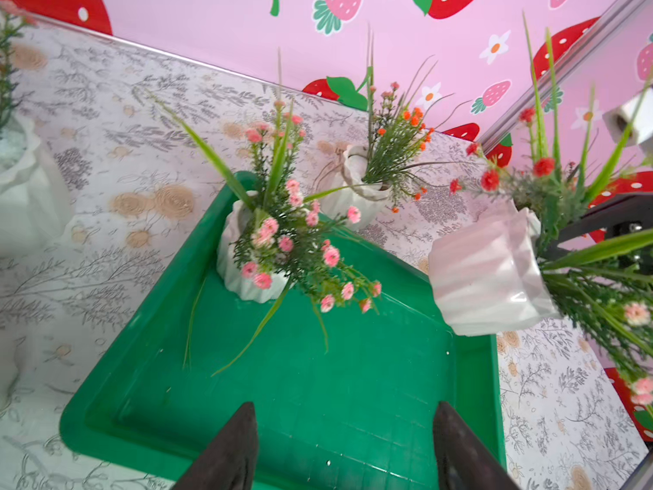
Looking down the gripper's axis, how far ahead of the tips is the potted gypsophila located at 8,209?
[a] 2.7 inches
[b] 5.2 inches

b

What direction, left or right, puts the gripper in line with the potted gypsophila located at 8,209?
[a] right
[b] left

b

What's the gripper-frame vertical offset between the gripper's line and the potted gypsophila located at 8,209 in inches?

0.7 inches up

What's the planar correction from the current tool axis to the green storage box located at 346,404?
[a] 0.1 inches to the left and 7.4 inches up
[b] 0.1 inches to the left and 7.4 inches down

b

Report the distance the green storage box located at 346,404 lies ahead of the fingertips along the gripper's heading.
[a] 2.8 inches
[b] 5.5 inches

b

